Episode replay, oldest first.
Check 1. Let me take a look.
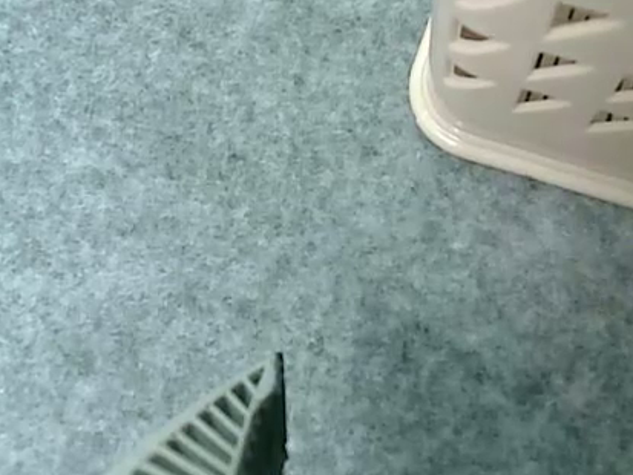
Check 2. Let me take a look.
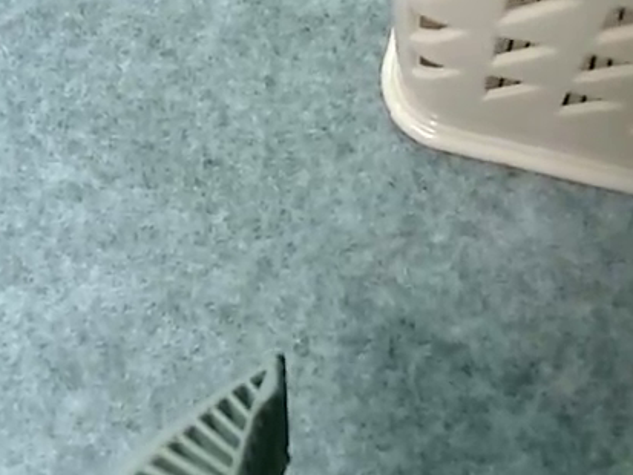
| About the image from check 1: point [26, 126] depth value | 0.178 meters |
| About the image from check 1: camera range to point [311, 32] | 0.171 meters |
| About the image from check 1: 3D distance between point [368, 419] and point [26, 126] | 0.110 meters |
